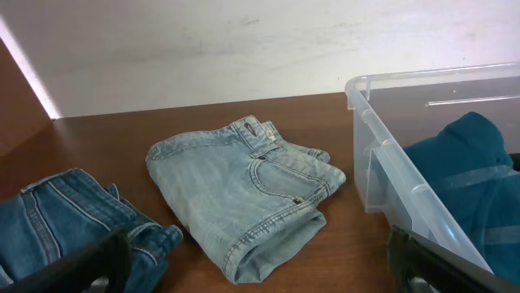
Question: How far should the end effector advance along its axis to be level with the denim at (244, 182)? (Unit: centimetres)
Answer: Approximately 21 cm.

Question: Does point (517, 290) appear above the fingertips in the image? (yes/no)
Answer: No.

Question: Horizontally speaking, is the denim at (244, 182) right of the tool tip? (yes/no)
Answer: No.

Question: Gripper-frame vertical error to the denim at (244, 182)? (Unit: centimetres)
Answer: Down 11 cm.

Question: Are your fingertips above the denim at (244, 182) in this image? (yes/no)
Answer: No.

